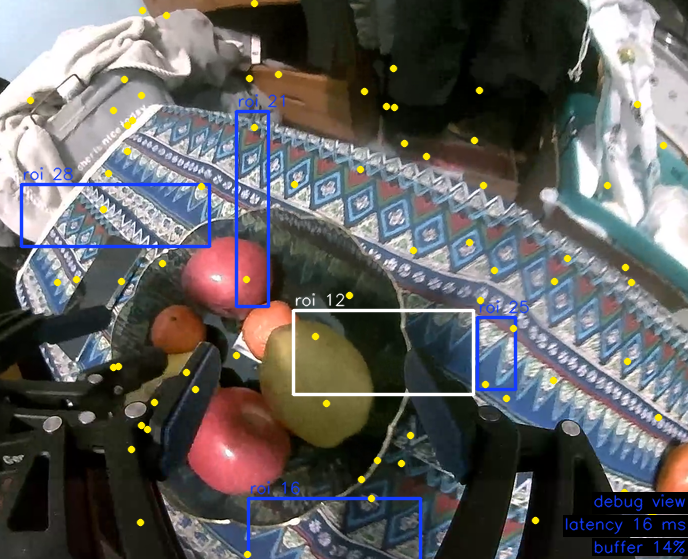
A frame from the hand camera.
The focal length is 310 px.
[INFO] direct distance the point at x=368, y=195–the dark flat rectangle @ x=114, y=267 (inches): 11.6
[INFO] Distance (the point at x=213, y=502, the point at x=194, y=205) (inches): 11.9
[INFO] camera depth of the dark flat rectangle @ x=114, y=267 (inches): 11.3
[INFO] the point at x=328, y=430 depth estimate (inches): 6.7
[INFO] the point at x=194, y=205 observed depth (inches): 12.5
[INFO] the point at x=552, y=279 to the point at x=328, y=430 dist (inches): 8.4
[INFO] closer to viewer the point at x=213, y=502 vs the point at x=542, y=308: point at x=213, y=502
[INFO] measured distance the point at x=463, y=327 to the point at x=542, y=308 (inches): 3.1
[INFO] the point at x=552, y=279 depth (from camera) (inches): 8.7
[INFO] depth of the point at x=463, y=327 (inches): 8.3
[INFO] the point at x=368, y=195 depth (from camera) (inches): 11.2
